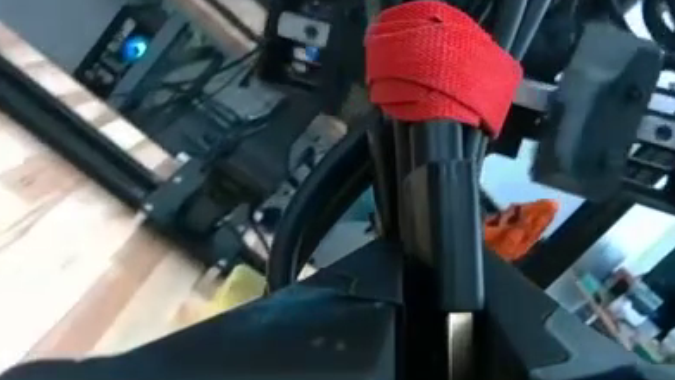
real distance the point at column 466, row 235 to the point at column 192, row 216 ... 638 mm
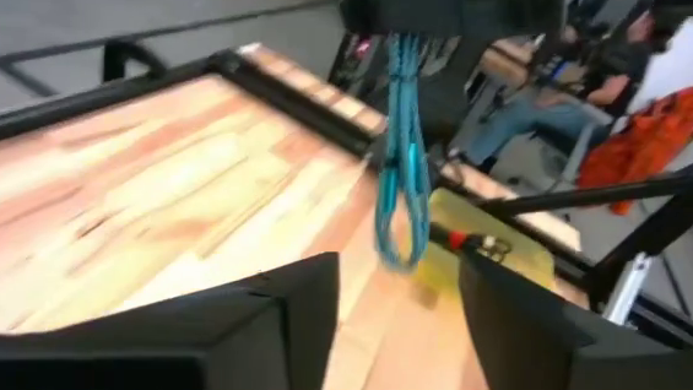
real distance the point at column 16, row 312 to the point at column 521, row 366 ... 386 mm
